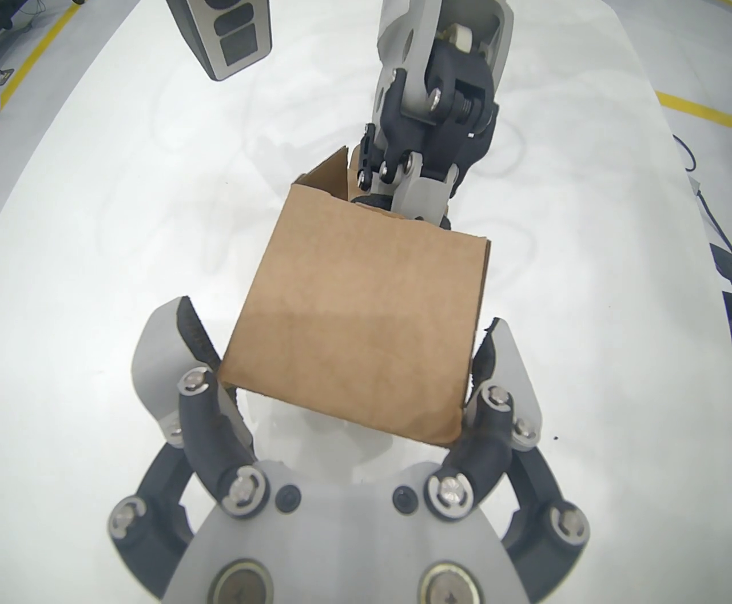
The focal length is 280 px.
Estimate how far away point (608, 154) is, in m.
0.231
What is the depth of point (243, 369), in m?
0.093
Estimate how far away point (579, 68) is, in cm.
26.5
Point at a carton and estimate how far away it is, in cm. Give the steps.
Position in the image: (367, 321)
Edges: (261, 258), (478, 321)
Size in pixels = √((478 - 261)² + (321 - 258)²) = 226 px
Real size ≈ 8.8 cm
Depth = focal length · real size / size in pixels = 280 · 8.8 / 226 = 10.9 cm
